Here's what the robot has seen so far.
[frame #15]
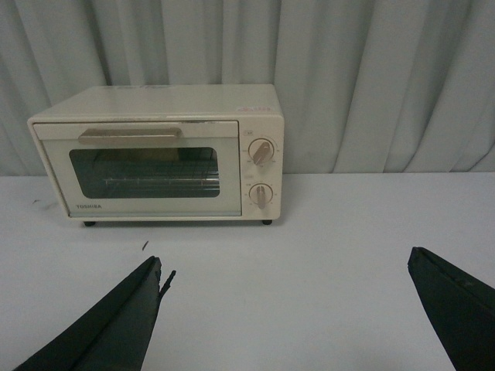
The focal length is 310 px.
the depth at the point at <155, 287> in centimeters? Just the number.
9.6
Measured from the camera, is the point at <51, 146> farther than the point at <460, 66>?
no
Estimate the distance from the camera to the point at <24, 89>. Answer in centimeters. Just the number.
58.7
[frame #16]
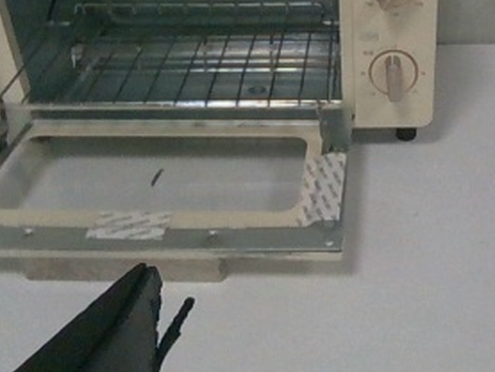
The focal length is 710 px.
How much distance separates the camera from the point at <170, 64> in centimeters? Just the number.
64.7
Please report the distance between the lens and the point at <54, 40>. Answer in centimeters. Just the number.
62.6
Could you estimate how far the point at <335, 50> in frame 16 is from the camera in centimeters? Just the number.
61.2
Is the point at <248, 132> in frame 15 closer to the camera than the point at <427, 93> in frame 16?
yes
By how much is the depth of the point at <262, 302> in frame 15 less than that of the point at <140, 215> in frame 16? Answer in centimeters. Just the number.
9.5
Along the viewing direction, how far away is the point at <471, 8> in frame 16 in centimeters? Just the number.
69.2
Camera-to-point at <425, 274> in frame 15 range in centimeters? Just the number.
9.3
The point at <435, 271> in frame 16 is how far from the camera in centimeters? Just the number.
47.0
